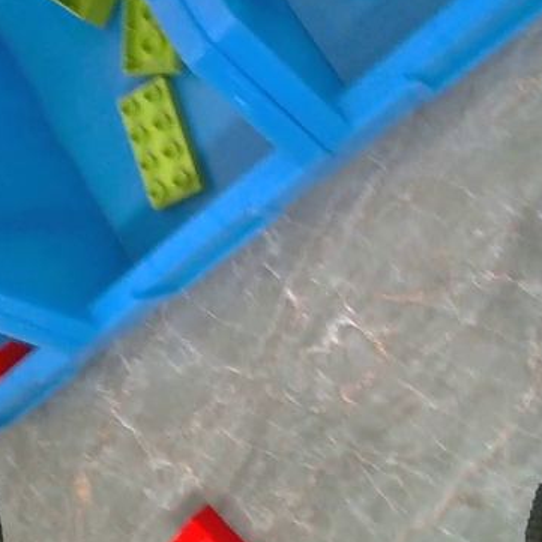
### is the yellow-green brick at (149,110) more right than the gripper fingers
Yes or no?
No

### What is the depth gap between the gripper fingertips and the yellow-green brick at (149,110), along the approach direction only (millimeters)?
253

